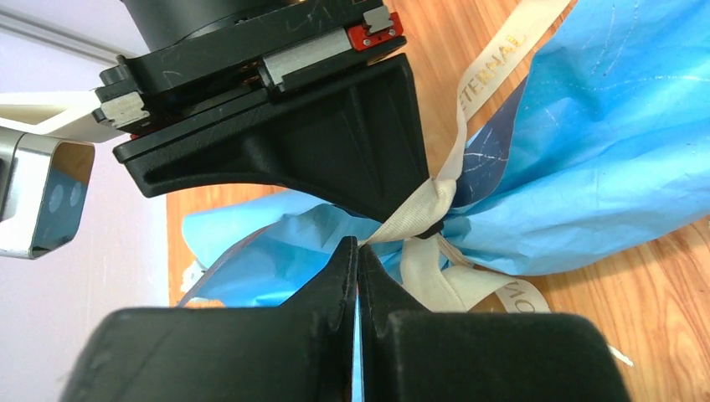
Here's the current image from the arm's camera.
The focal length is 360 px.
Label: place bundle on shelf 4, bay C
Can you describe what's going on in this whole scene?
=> A black gripper is reaching down to a crinkled blue sheet that is gathered in the middle by a pale strip with lettering on it. The bundle rests on a wood-look surface, with a pale area off to the left.
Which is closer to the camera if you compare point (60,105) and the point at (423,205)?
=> Point (60,105).
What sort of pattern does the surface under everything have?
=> Wood grain
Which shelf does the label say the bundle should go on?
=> Shelf 4
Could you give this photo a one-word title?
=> Tied
